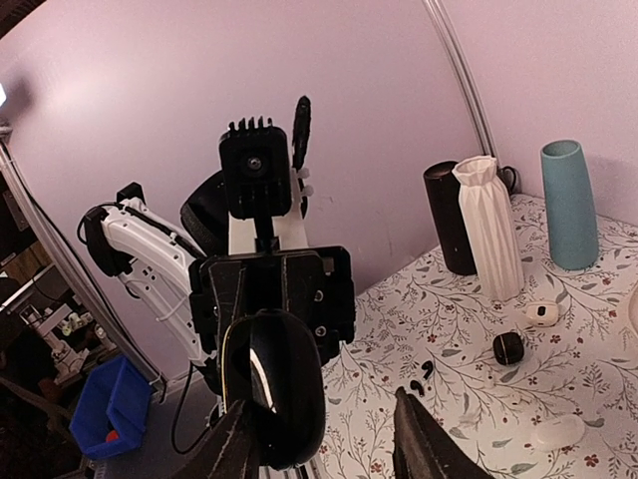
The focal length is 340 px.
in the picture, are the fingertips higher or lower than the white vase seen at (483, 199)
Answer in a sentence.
The fingertips are lower in the picture.
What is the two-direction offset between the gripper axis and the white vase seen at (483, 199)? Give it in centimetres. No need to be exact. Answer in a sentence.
Move the gripper 24 cm to the right and 5 cm down.
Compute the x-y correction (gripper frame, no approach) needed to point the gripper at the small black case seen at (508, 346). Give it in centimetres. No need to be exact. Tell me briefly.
Move 27 cm to the right and 23 cm down.
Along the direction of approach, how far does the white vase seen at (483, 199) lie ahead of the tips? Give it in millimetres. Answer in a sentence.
Moving straight along its axis, the tool tip reaches the level of the white vase seen at (483, 199) after 366 mm.
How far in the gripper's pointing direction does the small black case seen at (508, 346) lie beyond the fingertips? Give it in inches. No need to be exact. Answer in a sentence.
The remaining forward travel before the fingers are even with the small black case seen at (508, 346) is 10 in.
